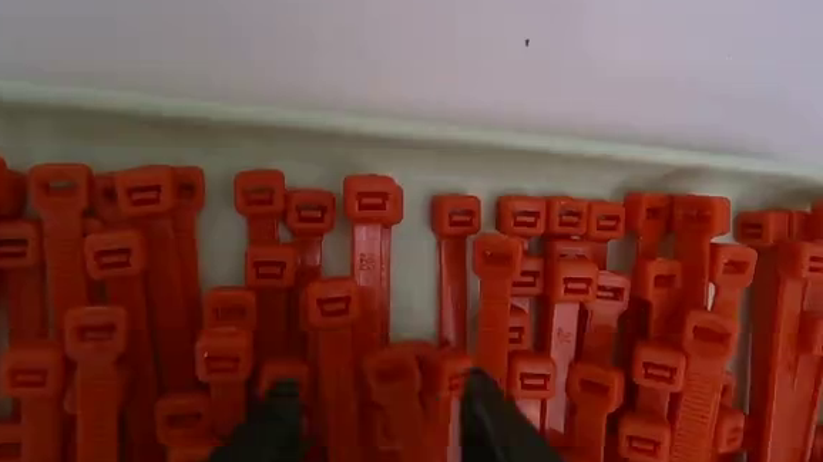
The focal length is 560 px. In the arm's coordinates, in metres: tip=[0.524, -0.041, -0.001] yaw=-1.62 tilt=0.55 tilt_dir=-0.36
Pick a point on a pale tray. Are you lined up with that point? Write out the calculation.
Pale tray: pixel (338, 132)
Where the gripper would land: (381, 401)
Error right in the image ≈ -0.006 m
Error up in the image ≈ 0.048 m
Image right, in the arm's axes = (cos(yaw), sin(yaw)) = (cos(-1.62), sin(-1.62)) = (-0.049, -0.999)
Image up, in the arm's axes = (-sin(yaw), cos(yaw)) = (0.999, -0.049)
Move = error right × image right + error up × image up = -0.006 × (-0.049, -0.999) + 0.048 × (0.999, -0.049) = (0.048, 0.004) m
New position = tip + move = (0.524, -0.041) + (0.048, 0.004) = (0.572, -0.037) m
Distance to move = √(0.048² + 0.004²) = 0.048 m
Lined up (within 0.02 m)? 0.048 ≥ 0.02, so no
